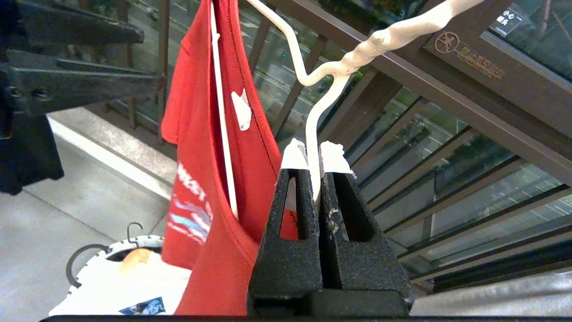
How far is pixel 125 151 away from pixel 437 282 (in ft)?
4.185

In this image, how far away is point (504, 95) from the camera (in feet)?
1.794

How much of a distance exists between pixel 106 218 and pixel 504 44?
1.346 metres

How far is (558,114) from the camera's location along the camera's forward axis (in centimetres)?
53.4

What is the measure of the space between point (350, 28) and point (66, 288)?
121.7 centimetres

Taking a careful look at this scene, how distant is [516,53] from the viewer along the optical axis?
50.3 centimetres

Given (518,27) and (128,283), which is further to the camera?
(128,283)

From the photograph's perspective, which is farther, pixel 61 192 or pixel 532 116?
pixel 61 192

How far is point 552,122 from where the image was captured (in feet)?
1.786

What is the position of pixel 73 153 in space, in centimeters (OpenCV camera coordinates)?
(-91.8, -3.4, 121.9)

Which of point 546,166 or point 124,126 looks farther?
point 124,126

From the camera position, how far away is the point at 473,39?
512mm

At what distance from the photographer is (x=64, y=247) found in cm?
104.9

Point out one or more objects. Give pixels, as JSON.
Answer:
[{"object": "laundry basket", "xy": [103, 250]}]

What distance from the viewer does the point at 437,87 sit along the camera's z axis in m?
0.566

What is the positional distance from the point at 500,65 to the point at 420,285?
0.882 m

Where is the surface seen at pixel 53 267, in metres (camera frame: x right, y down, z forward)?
(-0.833, 0.378, 1.013)

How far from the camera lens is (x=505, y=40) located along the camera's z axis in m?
0.498
